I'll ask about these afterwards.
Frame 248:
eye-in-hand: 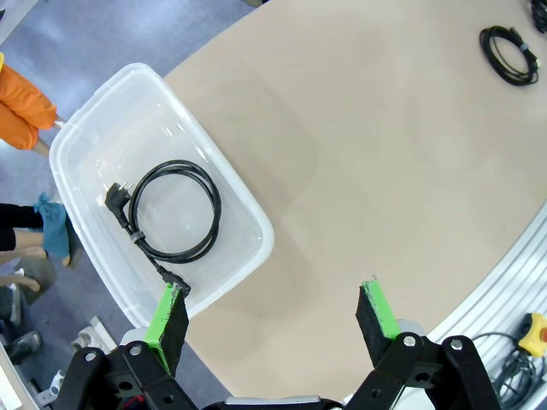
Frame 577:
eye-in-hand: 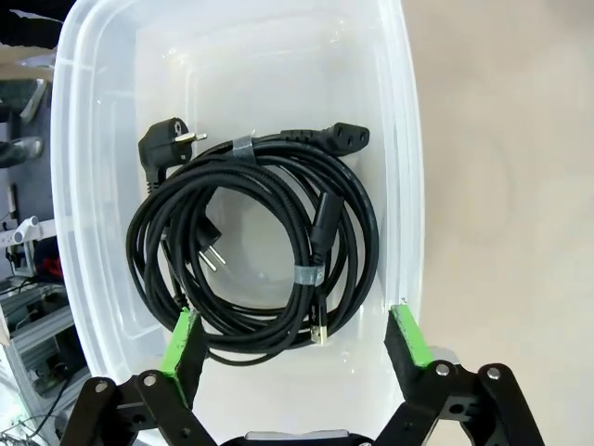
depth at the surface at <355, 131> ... 18.8 cm
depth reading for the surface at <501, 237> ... 23.4 cm
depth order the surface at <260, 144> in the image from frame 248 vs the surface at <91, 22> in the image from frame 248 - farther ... the surface at <91, 22> in the image from frame 248
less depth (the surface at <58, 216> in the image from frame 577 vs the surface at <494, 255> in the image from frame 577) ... the surface at <58, 216> in the image from frame 577
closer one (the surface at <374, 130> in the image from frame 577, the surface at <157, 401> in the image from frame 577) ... the surface at <157, 401> in the image from frame 577
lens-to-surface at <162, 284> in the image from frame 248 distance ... 43.4 cm
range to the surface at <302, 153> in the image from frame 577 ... 21.0 cm
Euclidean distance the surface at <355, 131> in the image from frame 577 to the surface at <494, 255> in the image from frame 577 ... 15.5 cm
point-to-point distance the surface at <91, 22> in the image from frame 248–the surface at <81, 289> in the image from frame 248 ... 178.8 cm
